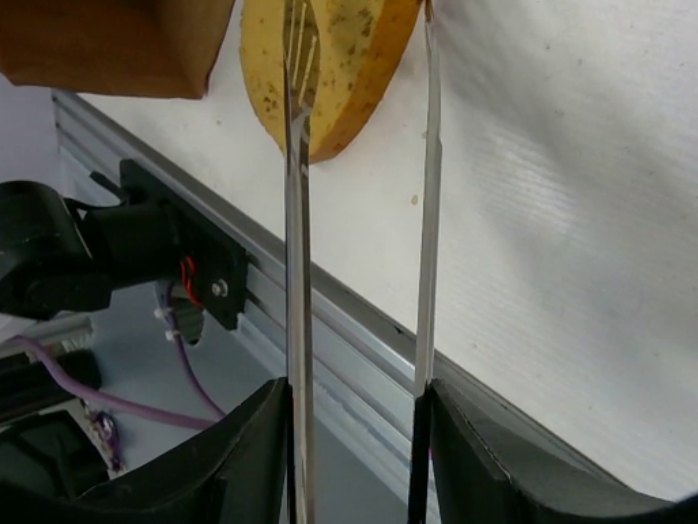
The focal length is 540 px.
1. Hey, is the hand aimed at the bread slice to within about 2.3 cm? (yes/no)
no
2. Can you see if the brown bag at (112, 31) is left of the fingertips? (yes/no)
yes
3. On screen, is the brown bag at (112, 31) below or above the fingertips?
above
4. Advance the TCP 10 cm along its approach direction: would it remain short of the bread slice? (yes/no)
yes
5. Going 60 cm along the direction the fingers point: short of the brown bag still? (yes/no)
no
